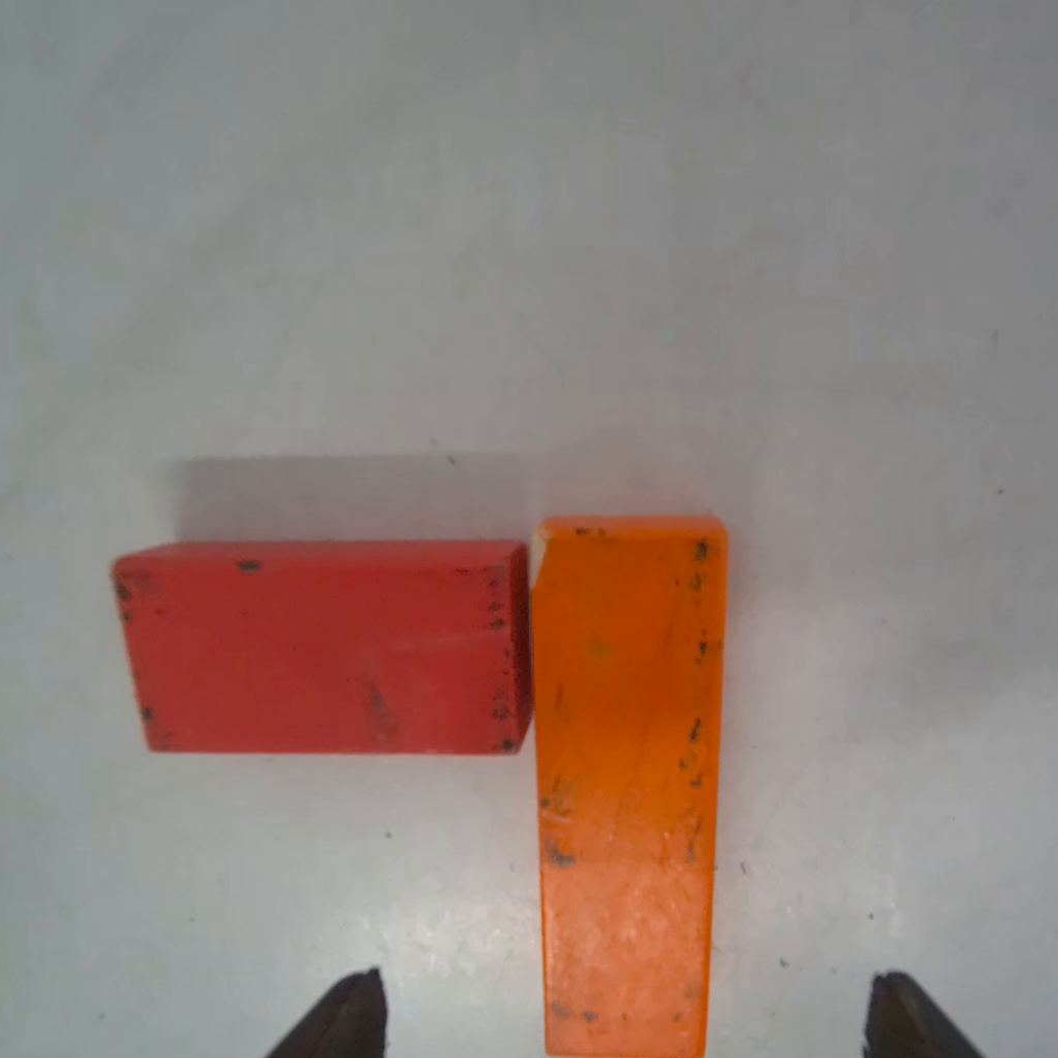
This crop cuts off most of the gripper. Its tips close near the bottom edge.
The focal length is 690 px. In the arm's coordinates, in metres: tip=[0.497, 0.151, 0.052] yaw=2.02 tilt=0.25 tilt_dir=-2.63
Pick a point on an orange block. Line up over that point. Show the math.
Orange block: at (627, 790)
Where the gripper would land: (632, 935)
Offset right in the picture ≈ -0.002 m
Offset up in the picture ≈ 0.024 m
Picture right, in the arm's axes = (cos(yaw), sin(yaw)) = (cos(2.02), sin(2.02)) = (-0.434, 0.901)
Picture up, in the arm's axes = (-sin(yaw), cos(yaw)) = (-0.901, -0.434)
Move = offset right × picture right + offset up × picture up = -0.002 × (-0.434, 0.901) + 0.024 × (-0.901, -0.434) = (-0.021, -0.012) m
Target = tip + move = (0.497, 0.151) + (-0.021, -0.012) = (0.476, 0.139) m
Distance to move = √((-0.021)² + (-0.012)²) = 0.024 m
Lined up to begin with (within 0.02 m)? 0.024 ≥ 0.02, so no
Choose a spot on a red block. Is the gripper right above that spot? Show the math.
Red block: at (320, 646)
Where the gripper would land: (632, 935)
Offset right in the picture ≈ -0.047 m
Offset up in the picture ≈ 0.044 m
Picture right, in the arm's axes = (cos(yaw), sin(yaw)) = (cos(2.02), sin(2.02)) = (-0.434, 0.901)
Picture up, in the arm's axes = (-sin(yaw), cos(yaw)) = (-0.901, -0.434)
Move = offset right × picture right + offset up × picture up = -0.047 × (-0.434, 0.901) + 0.044 × (-0.901, -0.434) = (-0.019, -0.061) m
Target = tip + move = (0.497, 0.151) + (-0.019, -0.061) = (0.478, 0.090) m
Distance to move = √((-0.019)² + (-0.061)²) = 0.064 m
Lined up (within 0.02 m)? 0.064 ≥ 0.02, so no
